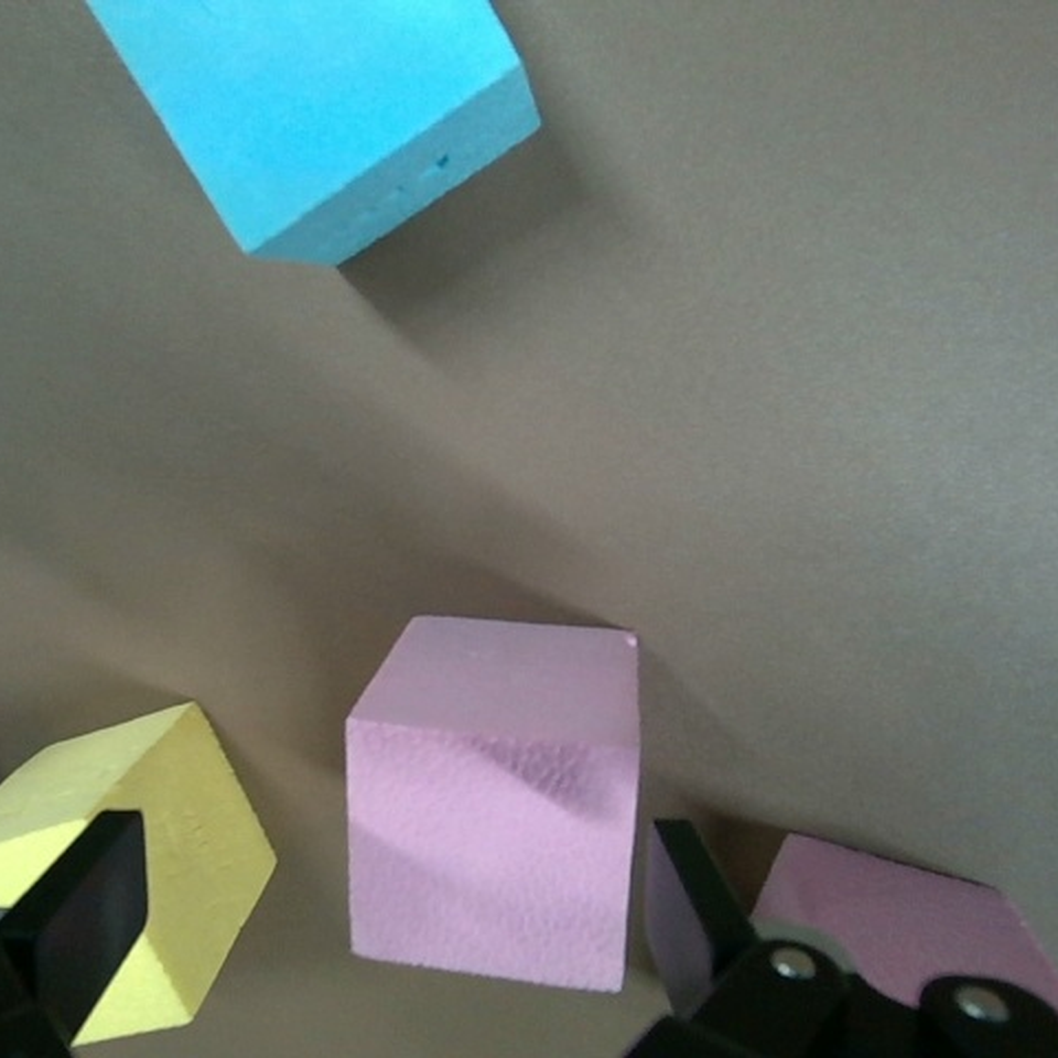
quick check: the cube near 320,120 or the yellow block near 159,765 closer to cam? the cube
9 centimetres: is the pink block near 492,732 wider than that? no
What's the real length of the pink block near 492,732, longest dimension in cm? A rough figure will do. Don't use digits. eight centimetres
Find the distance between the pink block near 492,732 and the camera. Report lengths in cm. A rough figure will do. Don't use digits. seventeen centimetres
